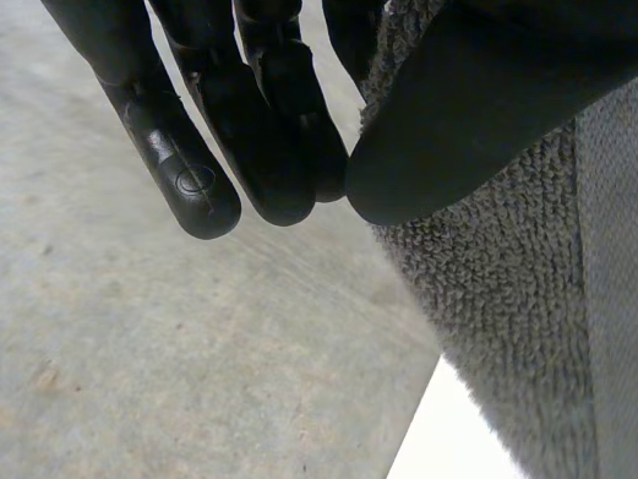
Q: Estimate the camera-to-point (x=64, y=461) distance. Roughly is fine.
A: 53 cm.
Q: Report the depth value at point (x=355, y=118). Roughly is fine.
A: 68 cm.
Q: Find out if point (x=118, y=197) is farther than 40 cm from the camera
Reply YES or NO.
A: YES.
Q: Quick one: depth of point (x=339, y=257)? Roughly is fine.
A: 64 cm.
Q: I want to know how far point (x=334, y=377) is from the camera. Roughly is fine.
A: 61 cm.
